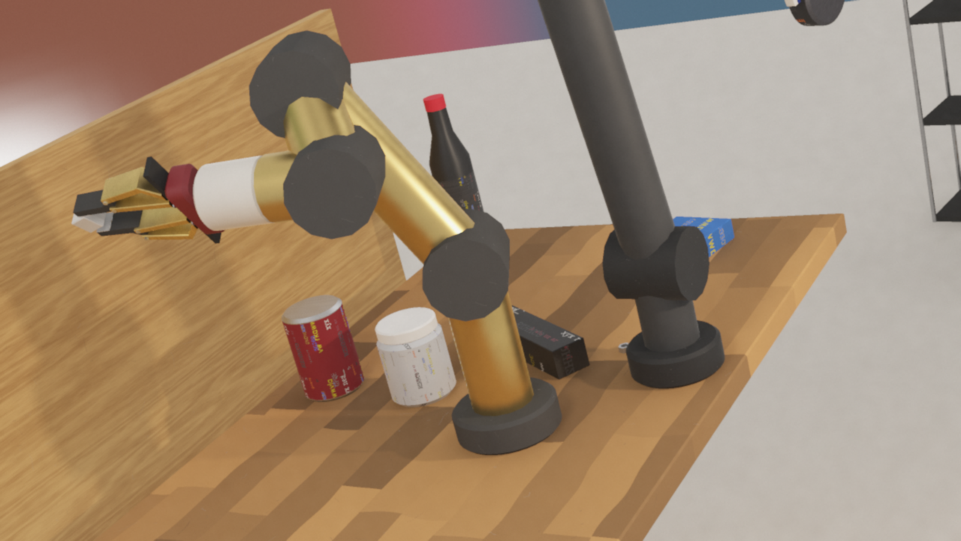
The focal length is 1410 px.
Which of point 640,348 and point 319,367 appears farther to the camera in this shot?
point 319,367

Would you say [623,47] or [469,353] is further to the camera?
[623,47]

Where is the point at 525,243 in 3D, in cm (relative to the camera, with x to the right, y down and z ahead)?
(6.4, -3.9, 203.3)

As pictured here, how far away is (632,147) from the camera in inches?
55.29

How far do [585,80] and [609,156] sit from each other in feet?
0.28

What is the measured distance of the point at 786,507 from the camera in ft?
8.50

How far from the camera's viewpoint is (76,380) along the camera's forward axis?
1.67 meters

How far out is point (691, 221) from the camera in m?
1.87

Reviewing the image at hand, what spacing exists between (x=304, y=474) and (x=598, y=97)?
514mm

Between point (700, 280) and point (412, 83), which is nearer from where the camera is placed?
point (700, 280)

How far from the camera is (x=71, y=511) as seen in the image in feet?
5.43

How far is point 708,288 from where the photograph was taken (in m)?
1.73

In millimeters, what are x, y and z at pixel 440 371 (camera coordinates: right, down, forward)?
(-45, 114, 1598)

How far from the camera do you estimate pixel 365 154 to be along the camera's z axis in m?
1.30

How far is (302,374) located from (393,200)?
1.234ft

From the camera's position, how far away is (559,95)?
19.079 ft

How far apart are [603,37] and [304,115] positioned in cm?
29.4
